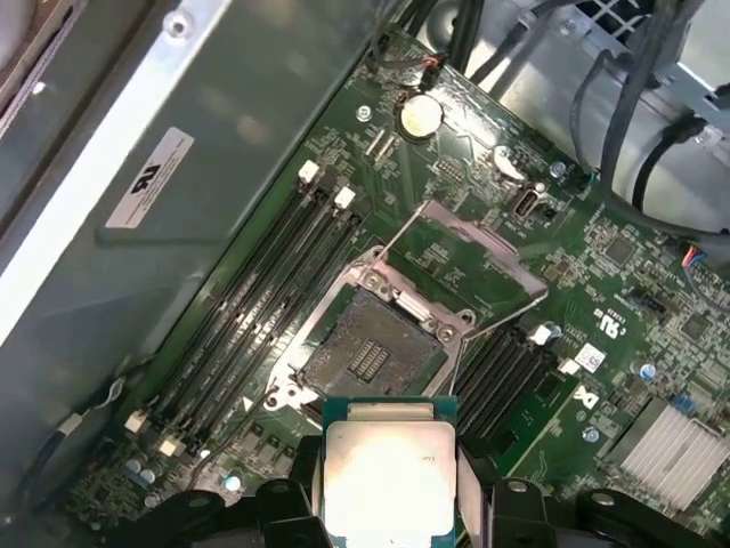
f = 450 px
Working up from the photo's lower edge, would the cpu be met later than the open socket? Answer: no
If a gradient fades the image to black at its top edge, which of the cpu or the open socket would be dimmed more? Answer: the open socket
If the rule is 'grab the open socket unless it is farther from the camera than the cpu', should the open socket be grabbed? Answer: no
If both were the same real size, which would look bigger in the photo: the open socket or the cpu? Answer: the cpu
